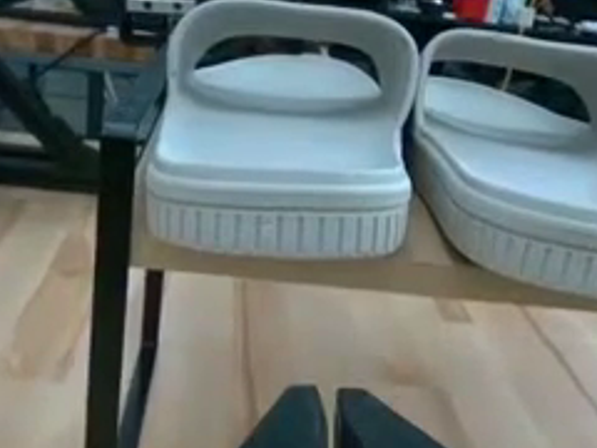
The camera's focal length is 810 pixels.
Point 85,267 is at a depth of fifty-eight centimetres.
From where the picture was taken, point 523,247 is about twenty-two centimetres away.
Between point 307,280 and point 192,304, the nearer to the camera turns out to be point 307,280.
